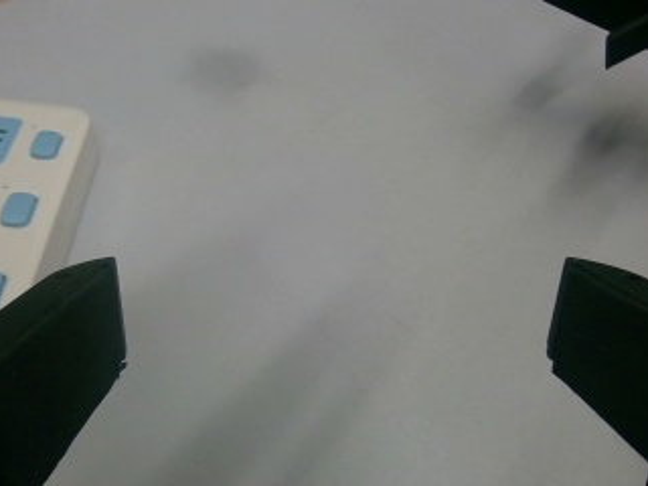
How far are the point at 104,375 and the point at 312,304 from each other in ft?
0.52

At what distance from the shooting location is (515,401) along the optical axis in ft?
0.74

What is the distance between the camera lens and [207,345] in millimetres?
203

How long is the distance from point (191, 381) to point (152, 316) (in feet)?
0.12

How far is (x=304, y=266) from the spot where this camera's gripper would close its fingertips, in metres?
0.13

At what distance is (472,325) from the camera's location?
0.806 ft

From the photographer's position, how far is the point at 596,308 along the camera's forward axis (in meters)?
0.08

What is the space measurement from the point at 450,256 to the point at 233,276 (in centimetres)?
13.1

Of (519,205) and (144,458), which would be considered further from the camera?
(519,205)

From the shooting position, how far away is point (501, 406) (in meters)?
0.22

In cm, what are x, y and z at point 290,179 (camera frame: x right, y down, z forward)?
(-2.1, -4.0, 27.6)

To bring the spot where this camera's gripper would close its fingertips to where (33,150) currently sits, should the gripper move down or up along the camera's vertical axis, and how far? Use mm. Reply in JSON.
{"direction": "up", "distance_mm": 52}

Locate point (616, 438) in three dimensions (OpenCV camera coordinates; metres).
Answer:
(0.145, 0.097, 0.227)

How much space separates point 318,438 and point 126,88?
0.829 feet

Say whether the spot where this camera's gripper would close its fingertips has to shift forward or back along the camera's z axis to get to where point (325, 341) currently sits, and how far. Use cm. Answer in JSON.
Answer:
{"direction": "forward", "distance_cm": 10.6}

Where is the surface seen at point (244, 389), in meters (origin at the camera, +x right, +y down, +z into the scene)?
(-0.036, 0.066, 0.196)

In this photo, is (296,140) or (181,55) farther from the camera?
(181,55)

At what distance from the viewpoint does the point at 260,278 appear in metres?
0.23

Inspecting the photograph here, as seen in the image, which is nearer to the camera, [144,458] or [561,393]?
[144,458]

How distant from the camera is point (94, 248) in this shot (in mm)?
217

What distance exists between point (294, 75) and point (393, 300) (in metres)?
0.20

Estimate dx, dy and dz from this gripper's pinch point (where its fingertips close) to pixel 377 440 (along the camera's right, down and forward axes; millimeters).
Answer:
(21, 82, 85)

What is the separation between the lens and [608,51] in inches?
12.78

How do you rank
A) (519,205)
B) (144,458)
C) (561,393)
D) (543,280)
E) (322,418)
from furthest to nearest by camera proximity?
(519,205)
(543,280)
(561,393)
(322,418)
(144,458)

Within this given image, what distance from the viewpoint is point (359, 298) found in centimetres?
23.8

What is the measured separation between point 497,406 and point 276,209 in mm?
156

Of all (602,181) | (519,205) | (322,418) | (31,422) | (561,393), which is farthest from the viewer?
(602,181)
